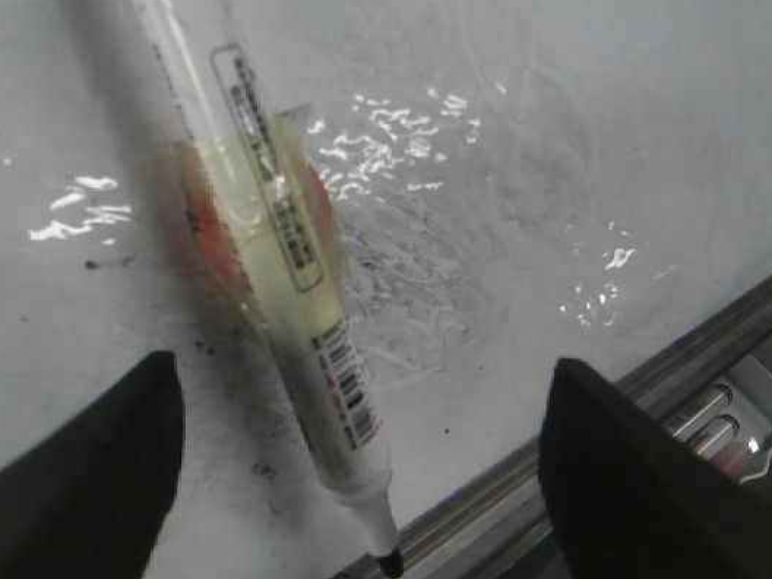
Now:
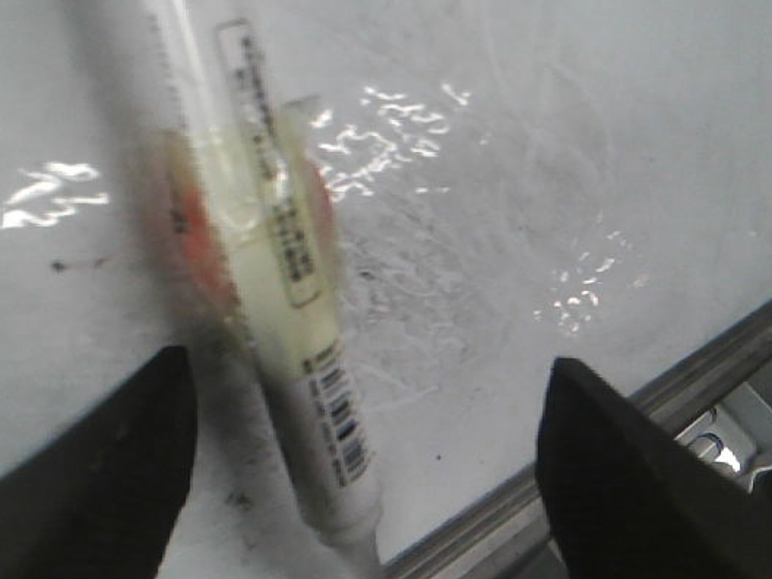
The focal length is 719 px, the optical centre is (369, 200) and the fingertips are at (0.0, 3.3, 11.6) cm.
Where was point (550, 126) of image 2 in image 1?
[533, 122]
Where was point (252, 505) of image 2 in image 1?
[275, 474]
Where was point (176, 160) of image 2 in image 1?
[187, 167]
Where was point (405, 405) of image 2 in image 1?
[413, 383]
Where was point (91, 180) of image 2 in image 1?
[114, 189]
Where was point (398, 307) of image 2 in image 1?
[400, 294]
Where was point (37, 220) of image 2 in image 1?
[70, 225]
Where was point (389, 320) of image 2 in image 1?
[392, 306]
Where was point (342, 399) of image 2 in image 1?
[349, 372]
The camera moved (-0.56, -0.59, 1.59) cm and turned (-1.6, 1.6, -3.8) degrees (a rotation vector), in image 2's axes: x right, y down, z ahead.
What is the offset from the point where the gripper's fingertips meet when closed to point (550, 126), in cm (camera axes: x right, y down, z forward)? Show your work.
In image 1: (533, 122)
Lens distortion: small
With the camera's turn undone = (533, 122) rotated by (1.6, -1.6, 3.8) degrees = (518, 113)
Disparity in x = 518 - 550 = -32 px
Pixels from centre = 518 - 369 = 149 px
Depth = (focal length · move right - pixels from centre · move ahead) / disparity = (719 · (-0.56) - 149 · 1.59) / (-32) = (-402.64 - 236.91) / (-32) = -639.55 / (-32) = 20.0 cm
Right of the camera = (x - centre x) · depth / focal length = (550 - 369) · 20.0 / 719 = 5.0 cm
Down from the camera = (y - centre y) · depth / focal length = (126 - 200) · 20.0 / 719 = -2.1 cm
From the fingertips = (right, down, depth) - fingertips = (5.0, -2.1, 20.0) - (0.0, 3.3, 11.6) = (5.0, -5.4, 8.4) cm
Between the fingers? no
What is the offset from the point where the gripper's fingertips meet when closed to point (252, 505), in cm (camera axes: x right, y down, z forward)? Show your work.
In image 1: (275, 474)
Lens distortion: small
With the camera's turn undone = (275, 474) rotated by (1.6, -1.6, 3.8) degrees = (238, 445)
Disparity in y = 445 - 505 = -60 px
Pixels from centre = 445 - 200 = 245 px
Depth = (focal length · move down - pixels from centre · move ahead) / disparity = (719 · (-0.59) - 245 · 1.59) / (-60) = (-424.21 - 389.55) / (-60) = -813.76 / (-60) = 13.6 cm
Right of the camera = (x - centre x) · depth / focal length = (252 - 369) · 13.6 / 719 = -2.2 cm
Down from the camera = (y - centre y) · depth / focal length = (505 - 200) · 13.6 / 719 = 5.8 cm
From the fingertips = (right, down, depth) - fingertips = (-2.2, 5.8, 13.6) - (0.0, 3.3, 11.6) = (-2.2, 2.5, 2.0) cm
Between the fingers? no
